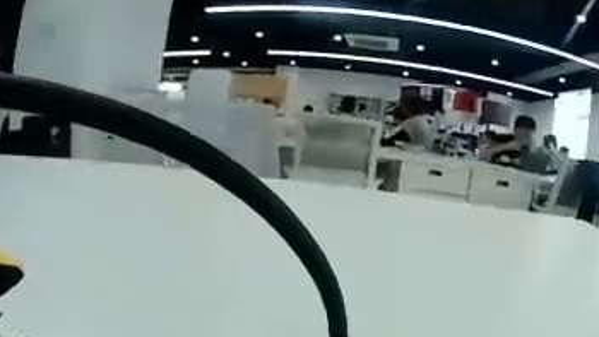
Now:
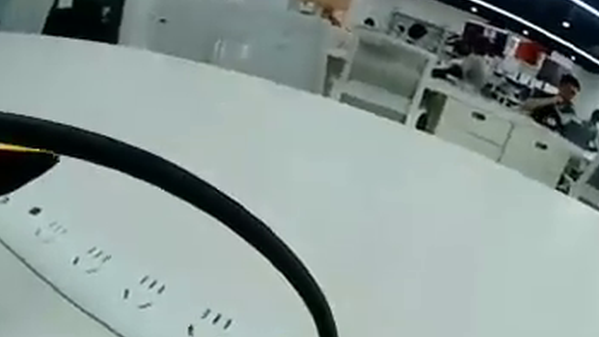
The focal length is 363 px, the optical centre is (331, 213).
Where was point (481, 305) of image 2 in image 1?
[512, 331]
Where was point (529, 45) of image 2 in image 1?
[465, 94]
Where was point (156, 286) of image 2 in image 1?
out of view
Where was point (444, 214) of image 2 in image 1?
[439, 258]
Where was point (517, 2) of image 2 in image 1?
[444, 54]
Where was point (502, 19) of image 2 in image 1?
[434, 75]
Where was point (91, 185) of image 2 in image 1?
[55, 287]
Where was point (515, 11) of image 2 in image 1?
[445, 63]
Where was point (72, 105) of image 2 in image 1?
[29, 213]
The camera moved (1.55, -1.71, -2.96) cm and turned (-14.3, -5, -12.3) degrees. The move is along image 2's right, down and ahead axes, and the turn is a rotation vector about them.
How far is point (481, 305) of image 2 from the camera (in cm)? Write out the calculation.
In image 1: (512, 331)
Lens distortion: too large to triangulate
Depth by eye ≈ 25.5 cm
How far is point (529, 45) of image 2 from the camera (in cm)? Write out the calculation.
In image 1: (465, 94)
Lens distortion: too large to triangulate
Depth by eye ≈ 488.5 cm
